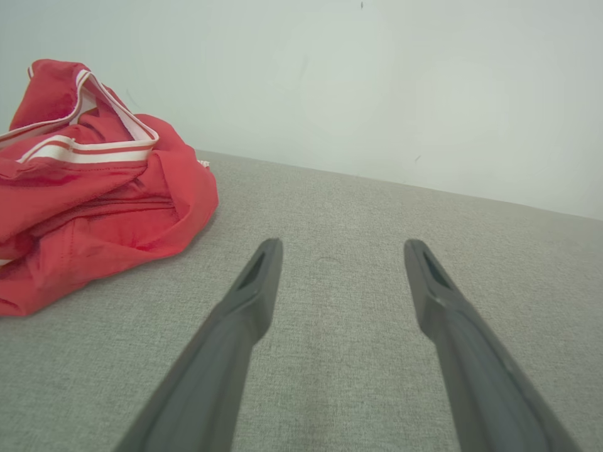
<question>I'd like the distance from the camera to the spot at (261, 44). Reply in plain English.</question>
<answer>Depth: 57.5 centimetres.</answer>
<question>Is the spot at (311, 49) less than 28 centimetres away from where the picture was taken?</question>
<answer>no</answer>
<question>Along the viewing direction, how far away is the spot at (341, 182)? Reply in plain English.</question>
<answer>Close to 44.2 centimetres.</answer>
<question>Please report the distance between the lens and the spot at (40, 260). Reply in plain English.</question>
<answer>Maybe 20.7 centimetres.</answer>
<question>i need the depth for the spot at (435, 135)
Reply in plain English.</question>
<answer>Looks like 63.1 centimetres.</answer>
